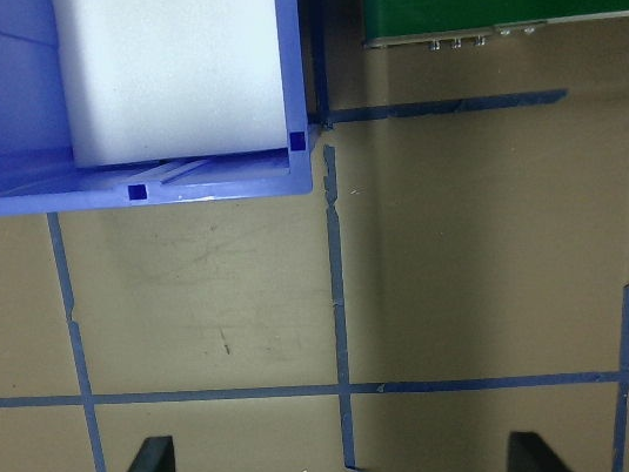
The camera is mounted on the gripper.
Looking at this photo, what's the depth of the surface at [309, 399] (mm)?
452 mm
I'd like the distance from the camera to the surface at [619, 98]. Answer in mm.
385 mm
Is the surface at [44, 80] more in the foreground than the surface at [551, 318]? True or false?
True
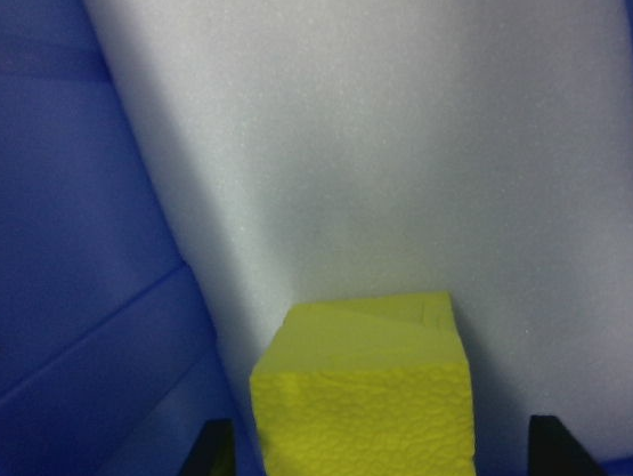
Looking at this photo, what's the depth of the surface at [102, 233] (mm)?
168 mm
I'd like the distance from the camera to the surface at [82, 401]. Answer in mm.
141 mm
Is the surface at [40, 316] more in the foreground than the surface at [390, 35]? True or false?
True
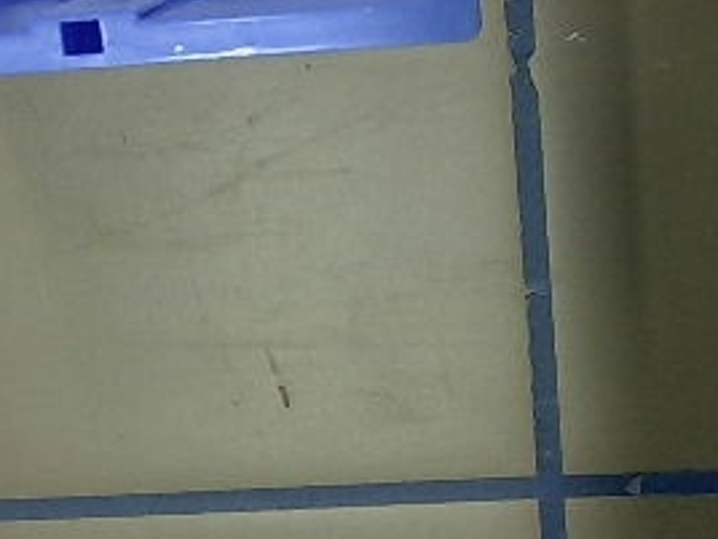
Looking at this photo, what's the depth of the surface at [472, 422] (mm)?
450 mm
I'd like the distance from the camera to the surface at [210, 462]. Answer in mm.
471 mm
